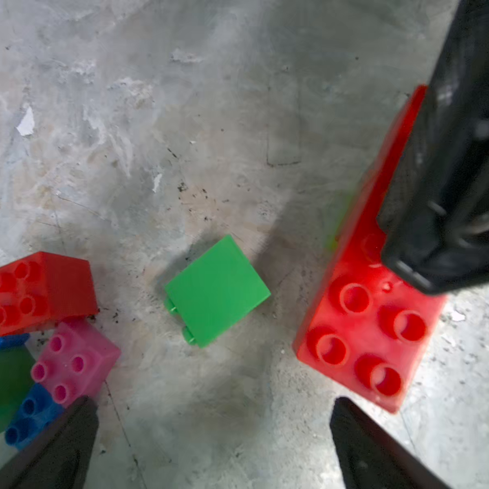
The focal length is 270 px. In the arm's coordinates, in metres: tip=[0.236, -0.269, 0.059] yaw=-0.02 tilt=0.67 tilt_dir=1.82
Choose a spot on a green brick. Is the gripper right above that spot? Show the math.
Green brick: at (216, 289)
Where the gripper would land: (233, 368)
Gap right in the picture ~ -0.002 m
Gap up in the picture ~ 0.038 m
Picture right, in the arm's axes = (cos(yaw), sin(yaw)) = (cos(-0.02), sin(-0.02)) = (1.000, -0.020)
Picture up, in the arm's axes = (-sin(yaw), cos(yaw)) = (0.020, 1.000)
Move = gap right * picture right + gap up * picture up = -0.002 * (1.000, -0.020) + 0.038 * (0.020, 1.000) = (-0.001, 0.038) m
Goal = tip + move = (0.236, -0.269) + (-0.001, 0.038) = (0.235, -0.231) m
Length of the move = sqrt((-0.001)**2 + 0.038**2) = 0.038 m
Lined up (within 0.02 m)? 0.038 >= 0.02, so no
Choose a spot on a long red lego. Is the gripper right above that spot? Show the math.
Long red lego: at (364, 331)
Where the gripper would land: (233, 368)
Gap right in the picture ~ 0.054 m
Gap up in the picture ~ 0.023 m
Picture right, in the arm's axes = (cos(yaw), sin(yaw)) = (cos(-0.02), sin(-0.02)) = (1.000, -0.020)
Picture up, in the arm's axes = (-sin(yaw), cos(yaw)) = (0.020, 1.000)
Move = gap right * picture right + gap up * picture up = 0.054 * (1.000, -0.020) + 0.023 * (0.020, 1.000) = (0.054, 0.022) m
Goal = tip + move = (0.236, -0.269) + (0.054, 0.022) = (0.290, -0.247) m
Length of the move = sqrt(0.054**2 + 0.022**2) = 0.058 m
Lined up (within 0.02 m)? 0.058 >= 0.02, so no
